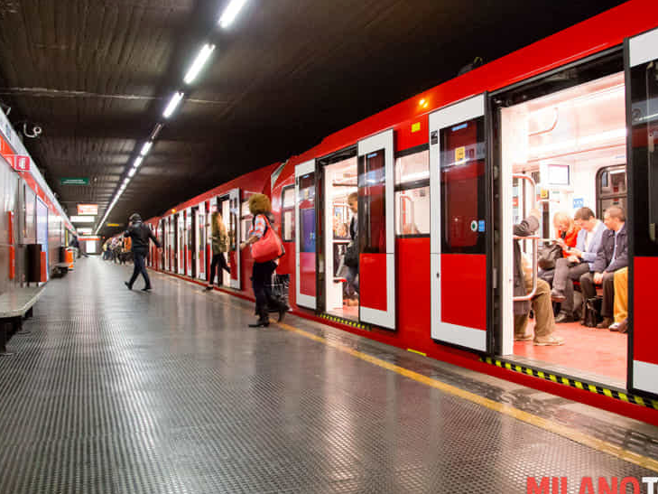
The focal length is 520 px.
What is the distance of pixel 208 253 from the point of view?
578 inches

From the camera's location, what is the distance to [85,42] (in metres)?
7.63

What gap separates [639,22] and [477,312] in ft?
7.81

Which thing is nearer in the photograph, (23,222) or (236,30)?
(236,30)

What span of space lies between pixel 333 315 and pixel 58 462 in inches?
189

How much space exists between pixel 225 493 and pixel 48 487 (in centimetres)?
80

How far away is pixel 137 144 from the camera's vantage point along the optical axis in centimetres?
1571

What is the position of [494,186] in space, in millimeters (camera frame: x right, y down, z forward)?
(1373, -502, 4349)

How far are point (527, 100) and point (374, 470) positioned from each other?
3.14 meters

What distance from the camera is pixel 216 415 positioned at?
3355 mm

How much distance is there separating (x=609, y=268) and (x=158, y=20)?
253 inches

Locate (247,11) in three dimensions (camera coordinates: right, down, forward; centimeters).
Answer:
(-104, -302, 675)

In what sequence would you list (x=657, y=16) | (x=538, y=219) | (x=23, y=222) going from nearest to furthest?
1. (x=657, y=16)
2. (x=538, y=219)
3. (x=23, y=222)

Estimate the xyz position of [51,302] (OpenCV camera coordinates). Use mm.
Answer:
(-5484, 1108, 10404)

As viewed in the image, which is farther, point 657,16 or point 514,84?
point 514,84

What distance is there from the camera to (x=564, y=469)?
2.53 m

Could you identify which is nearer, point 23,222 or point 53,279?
point 23,222

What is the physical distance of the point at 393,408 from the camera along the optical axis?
11.5 ft

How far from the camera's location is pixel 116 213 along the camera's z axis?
43.1 metres

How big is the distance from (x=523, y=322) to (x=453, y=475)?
3264 mm

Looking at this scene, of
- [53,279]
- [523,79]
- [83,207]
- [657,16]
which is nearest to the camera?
[657,16]

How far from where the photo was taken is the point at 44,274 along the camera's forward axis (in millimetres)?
12711

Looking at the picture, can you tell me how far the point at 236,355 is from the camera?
17.2 feet
